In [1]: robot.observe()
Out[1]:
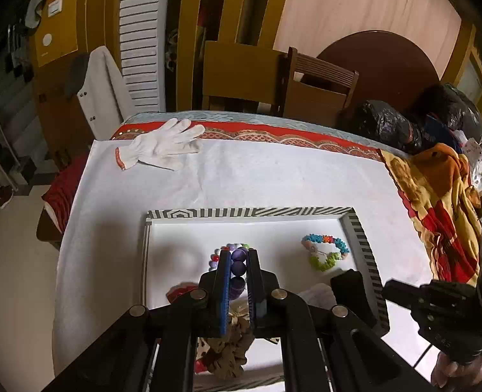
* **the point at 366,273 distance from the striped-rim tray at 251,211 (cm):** 22
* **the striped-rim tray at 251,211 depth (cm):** 28
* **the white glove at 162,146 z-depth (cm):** 36
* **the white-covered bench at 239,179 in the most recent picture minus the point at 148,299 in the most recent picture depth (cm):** 16
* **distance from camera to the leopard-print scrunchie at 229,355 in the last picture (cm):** 15
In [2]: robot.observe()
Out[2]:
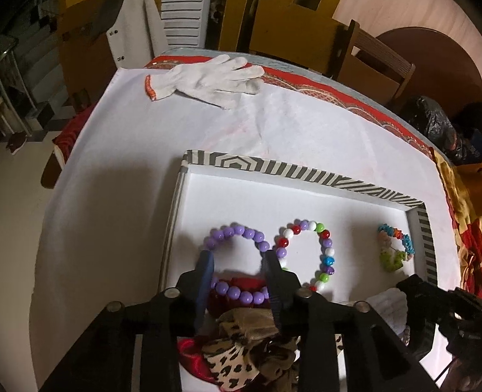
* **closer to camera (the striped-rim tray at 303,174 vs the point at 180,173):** point at 180,173
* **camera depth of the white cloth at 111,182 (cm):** 17
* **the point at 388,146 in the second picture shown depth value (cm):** 30
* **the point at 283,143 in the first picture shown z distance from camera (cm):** 45
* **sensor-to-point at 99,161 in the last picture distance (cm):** 18
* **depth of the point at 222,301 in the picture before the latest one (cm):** 7
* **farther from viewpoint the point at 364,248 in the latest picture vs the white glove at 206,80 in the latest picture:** white glove at 206,80 in the latest picture
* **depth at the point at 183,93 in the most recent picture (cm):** 24
